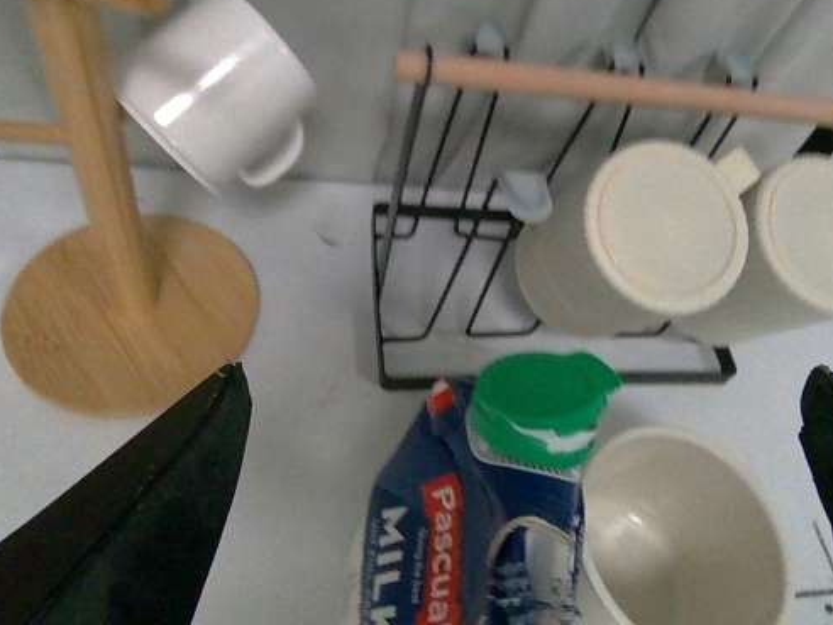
What left-right shift would put the TCP in line with the cup located at (217, 87)? I need it in millimeters. Roughly is fine.
=> 105 mm to the left
What left-right shift would put the TCP in line with the green cap? I need it in millimeters. Roughly is fine.
=> 11 mm to the right
Tell me how much farther the gripper must advance to line up with the cup located at (217, 87). I need it in millimeters. Roughly is fine.
=> 193 mm
fingertips to the green cap, forward component along the gripper's axis only? I need it in millimeters. Roughly is fine.
=> 38 mm
